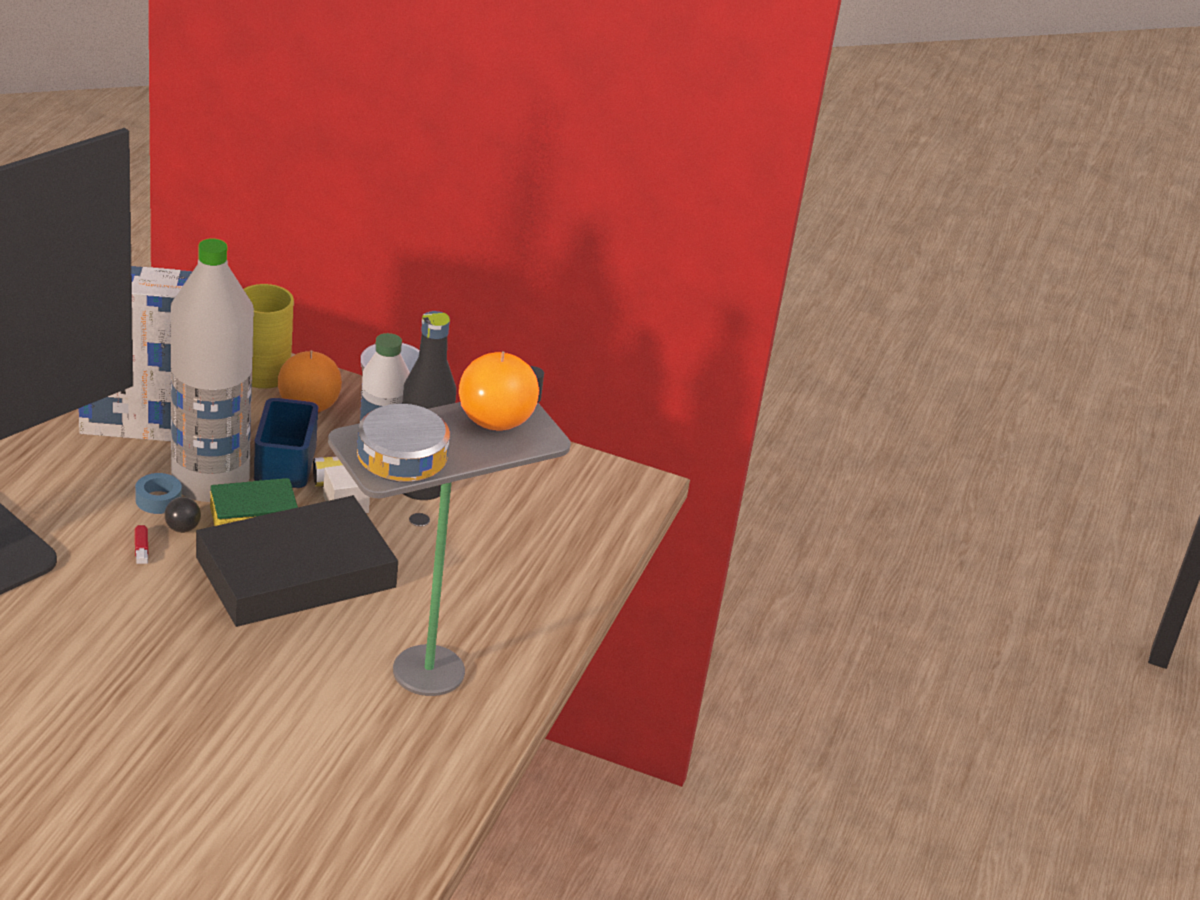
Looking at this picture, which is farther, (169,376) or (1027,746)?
(1027,746)

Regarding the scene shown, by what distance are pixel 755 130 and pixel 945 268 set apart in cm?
208.7

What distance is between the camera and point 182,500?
90.47 inches

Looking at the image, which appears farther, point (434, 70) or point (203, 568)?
point (434, 70)

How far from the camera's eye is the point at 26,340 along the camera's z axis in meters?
2.158

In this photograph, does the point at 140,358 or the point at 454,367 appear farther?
the point at 454,367

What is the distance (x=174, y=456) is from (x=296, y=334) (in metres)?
0.658

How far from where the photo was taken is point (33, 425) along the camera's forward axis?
222.5 cm

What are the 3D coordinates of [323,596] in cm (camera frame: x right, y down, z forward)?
(-29.6, 15.7, 223.6)

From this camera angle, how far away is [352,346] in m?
2.961

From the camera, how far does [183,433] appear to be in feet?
7.606

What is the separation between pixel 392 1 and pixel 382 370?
0.536 meters

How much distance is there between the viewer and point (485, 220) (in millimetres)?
2768

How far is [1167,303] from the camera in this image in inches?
179.47

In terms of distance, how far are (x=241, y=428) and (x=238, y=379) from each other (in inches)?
2.74

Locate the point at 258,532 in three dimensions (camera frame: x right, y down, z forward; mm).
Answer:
(-371, 90, 2270)

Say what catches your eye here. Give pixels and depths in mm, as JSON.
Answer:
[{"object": "box", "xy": [295, 560], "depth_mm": 2239}]

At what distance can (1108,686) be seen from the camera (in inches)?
137.68
